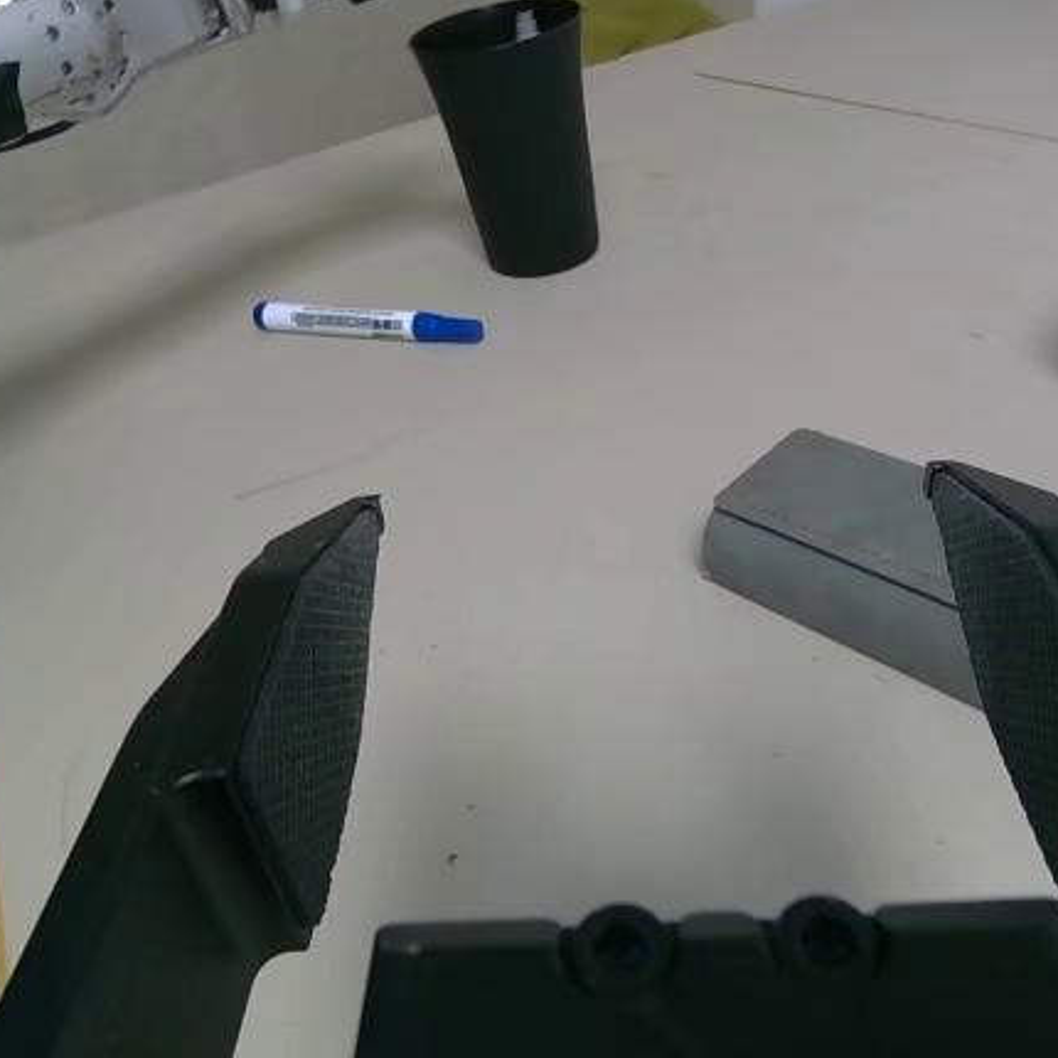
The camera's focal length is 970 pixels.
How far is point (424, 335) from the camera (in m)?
0.47
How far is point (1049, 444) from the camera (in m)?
0.34
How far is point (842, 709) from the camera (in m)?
0.26
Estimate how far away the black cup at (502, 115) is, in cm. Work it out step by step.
Physical span ≈ 13.9 cm
Endpoints: (493, 5), (517, 277)
Span in pixels = √((517 - 493)² + (277 - 5)²) = 273 px
Distance from the camera = focal length · physical span / span in pixels = 970 · 13.9 / 273 = 49.4 cm
